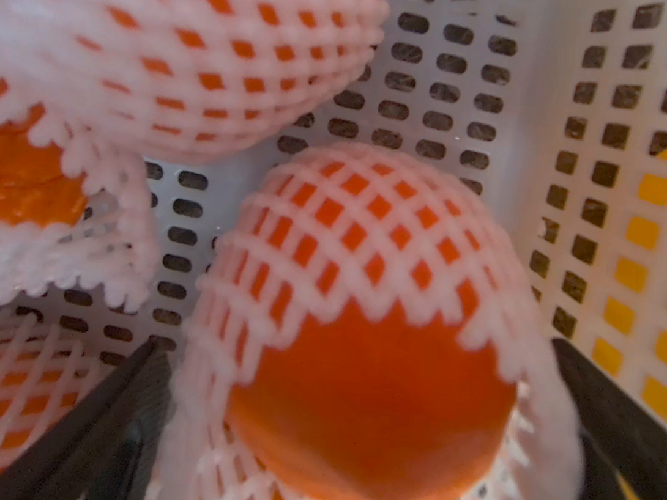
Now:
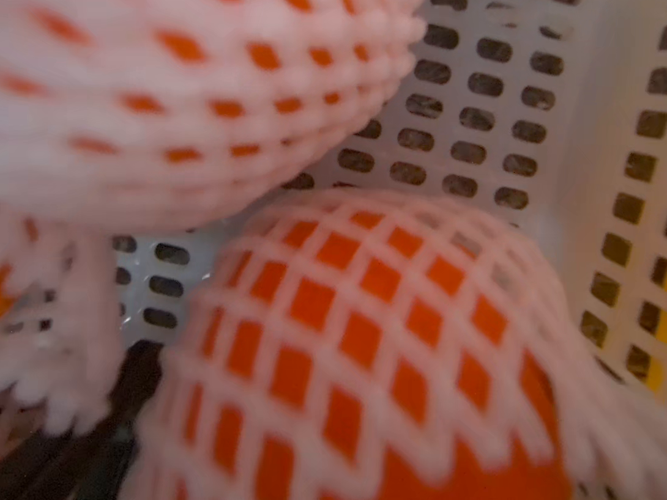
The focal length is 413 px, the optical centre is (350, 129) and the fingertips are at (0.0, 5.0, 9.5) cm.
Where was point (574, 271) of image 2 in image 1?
[526, 218]
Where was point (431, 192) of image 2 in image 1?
[407, 153]
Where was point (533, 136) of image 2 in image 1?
[493, 107]
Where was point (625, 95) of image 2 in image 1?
[565, 70]
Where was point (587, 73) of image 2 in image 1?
[536, 53]
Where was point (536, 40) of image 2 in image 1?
[493, 26]
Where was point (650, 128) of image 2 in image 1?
[583, 96]
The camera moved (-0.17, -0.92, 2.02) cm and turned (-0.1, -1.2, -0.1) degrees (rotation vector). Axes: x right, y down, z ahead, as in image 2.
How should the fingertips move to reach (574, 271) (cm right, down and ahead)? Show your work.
In image 1: (526, 218)
Lens distortion: small
Corrected for the turn = (526, 218) rotated by (0.1, 1.2, 0.1) degrees = (536, 218)
Shift in y = 218 - 271 = -53 px
Pixels from centre = 218 - 129 = 89 px
Depth = (focal length * move down - pixels from centre * move ahead) / shift = (413 * (-0.92) - 89 * 2.02) / (-53) = (-379.96 - 179.78) / (-53) = -559.74 / (-53) = 10.6 cm
Right of the camera ≈ 5.8 cm
Down from the camera ≈ 3.4 cm
Offset = (right, down, depth) - fingertips = (5.8, 3.4, 10.6) - (0.0, 5.0, 9.5) = (5.8, -1.6, 1.1) cm
Would the fingertips close on that exact spot? no
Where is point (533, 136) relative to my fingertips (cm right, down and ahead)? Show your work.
In image 1: (493, 107)
Lens distortion: small
Corrected for the turn = (493, 107) rotated by (0.1, 1.2, 0.1) degrees = (503, 106)
Shift in x = 503 - 533 = -30 px
Pixels from centre = 503 - 350 = 153 px
Depth = (focal length * move right - pixels from centre * move ahead) / shift = (413 * (-0.17) - 153 * 2.02) / (-30) = (-70.21 - 309.06) / (-30) = -379.27 / (-30) = 12.6 cm
Right of the camera = (x - centre x) * depth / focal length = (533 - 350) * 12.6 / 413 = 5.6 cm
Down from the camera = (y - centre y) * depth / focal length = (136 - 129) * 12.6 / 413 = 0.2 cm
Offset = (right, down, depth) - fingertips = (5.6, 0.2, 12.6) - (0.0, 5.0, 9.5) = (5.6, -4.8, 3.1) cm
Would the fingertips close on that exact spot? no
